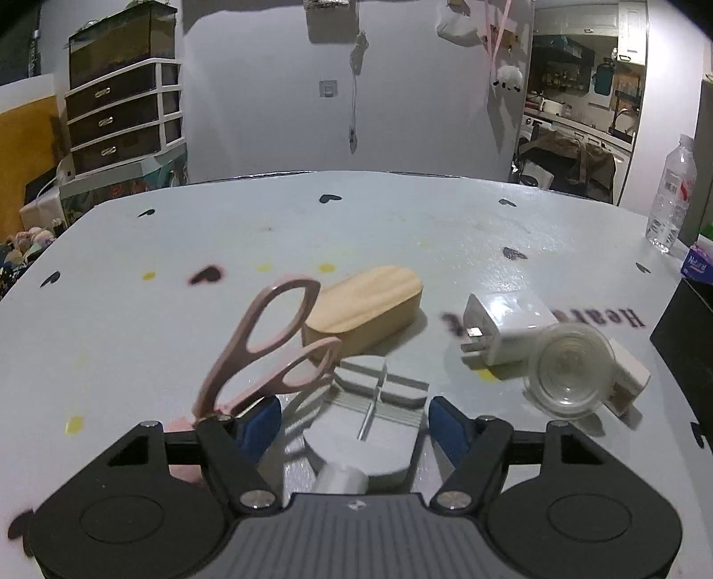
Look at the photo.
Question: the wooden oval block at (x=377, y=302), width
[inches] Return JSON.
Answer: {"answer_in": 1.8}

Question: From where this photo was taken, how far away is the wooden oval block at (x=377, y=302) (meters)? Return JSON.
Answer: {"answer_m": 0.197}

